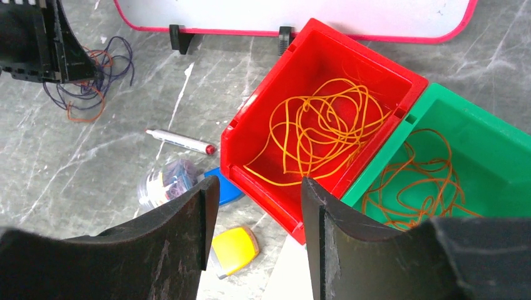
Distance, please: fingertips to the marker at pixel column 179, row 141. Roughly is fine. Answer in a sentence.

From the fingertips, the distance to the marker at pixel column 179, row 141 comes to 234 millimeters.

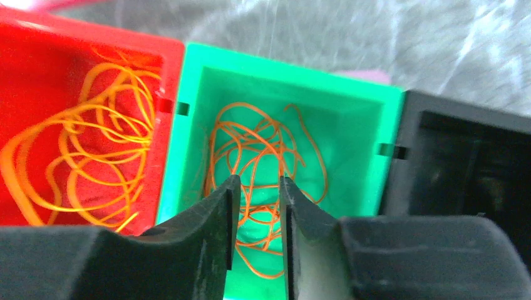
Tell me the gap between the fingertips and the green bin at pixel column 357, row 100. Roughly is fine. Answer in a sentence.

The gap between the jaw tips and the green bin at pixel column 357, row 100 is about 73 millimeters.

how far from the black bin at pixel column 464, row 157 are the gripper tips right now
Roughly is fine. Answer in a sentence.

The separation between the fingertips and the black bin at pixel column 464, row 157 measures 189 millimeters.

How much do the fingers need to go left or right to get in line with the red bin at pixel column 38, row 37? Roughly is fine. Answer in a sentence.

With respect to the gripper tips, the lateral displacement of the red bin at pixel column 38, row 37 is 127 millimeters left.

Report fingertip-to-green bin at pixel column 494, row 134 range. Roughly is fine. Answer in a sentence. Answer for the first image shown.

The green bin at pixel column 494, row 134 lies roughly 181 millimeters from the fingertips.

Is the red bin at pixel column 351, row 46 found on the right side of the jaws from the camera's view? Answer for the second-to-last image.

yes

